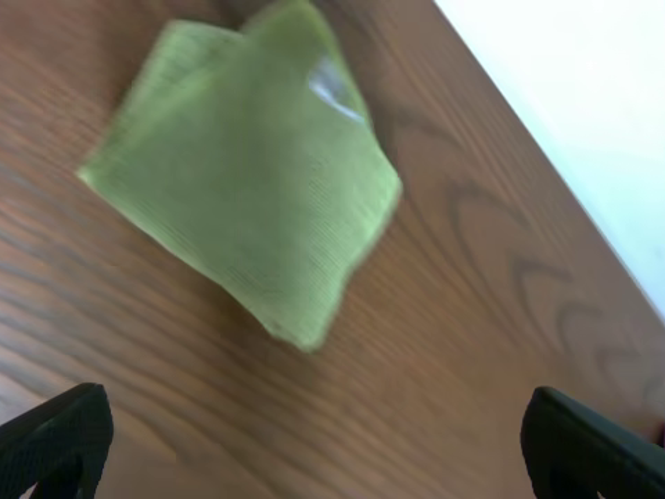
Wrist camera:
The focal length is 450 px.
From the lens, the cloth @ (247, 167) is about 0.262 metres away.
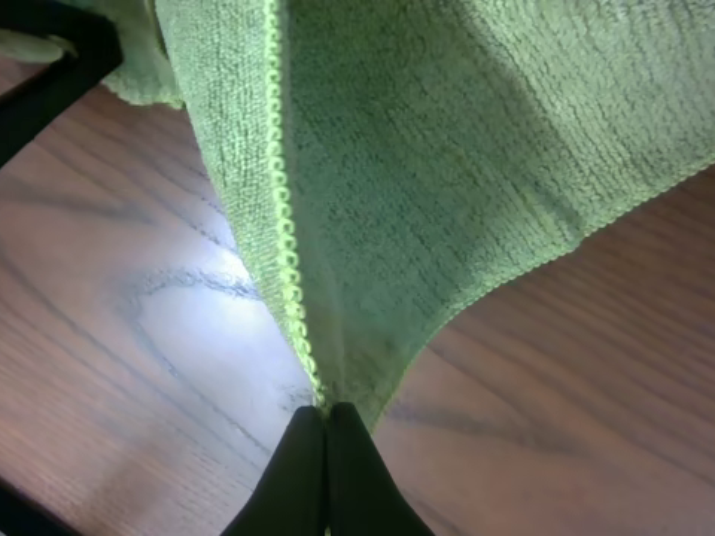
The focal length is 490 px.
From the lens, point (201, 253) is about 0.200 metres away.
